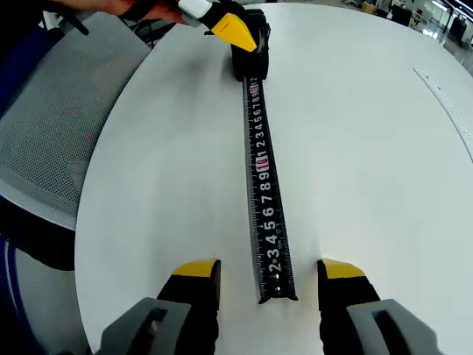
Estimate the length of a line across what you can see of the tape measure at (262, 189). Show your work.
Actual size: about 2.3 cm
Edge pixels: (248, 192), (278, 187)
Apparent size = sqrt((278 - 248)^2 + (192 - 187)^2) = 30 px
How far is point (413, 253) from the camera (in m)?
0.117
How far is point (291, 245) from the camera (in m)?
0.133
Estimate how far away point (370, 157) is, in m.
0.161
